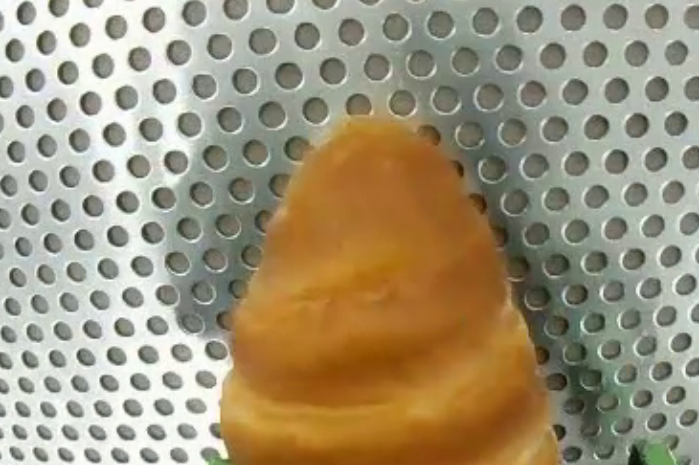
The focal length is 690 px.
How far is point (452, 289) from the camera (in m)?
0.108
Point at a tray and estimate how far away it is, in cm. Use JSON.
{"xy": [96, 31], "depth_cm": 11.8}
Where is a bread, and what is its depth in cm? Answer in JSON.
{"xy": [389, 439], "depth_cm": 10.6}
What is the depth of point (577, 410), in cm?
15.4
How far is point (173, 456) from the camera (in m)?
0.155
